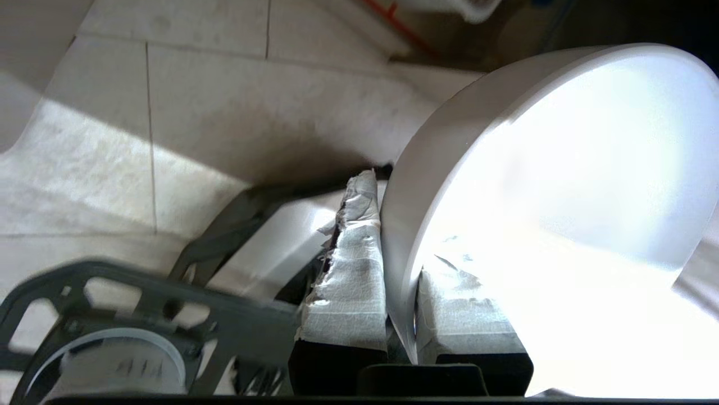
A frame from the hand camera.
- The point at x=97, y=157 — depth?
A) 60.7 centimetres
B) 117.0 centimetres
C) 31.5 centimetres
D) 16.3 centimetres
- A)
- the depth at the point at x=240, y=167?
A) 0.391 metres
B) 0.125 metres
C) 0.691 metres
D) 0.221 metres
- C)
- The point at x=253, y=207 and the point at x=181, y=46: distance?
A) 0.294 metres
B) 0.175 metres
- A)
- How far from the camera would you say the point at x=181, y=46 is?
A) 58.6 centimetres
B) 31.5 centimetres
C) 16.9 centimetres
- A)
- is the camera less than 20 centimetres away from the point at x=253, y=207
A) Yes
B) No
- B)
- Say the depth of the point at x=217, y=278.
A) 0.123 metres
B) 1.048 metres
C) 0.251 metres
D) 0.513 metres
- D)
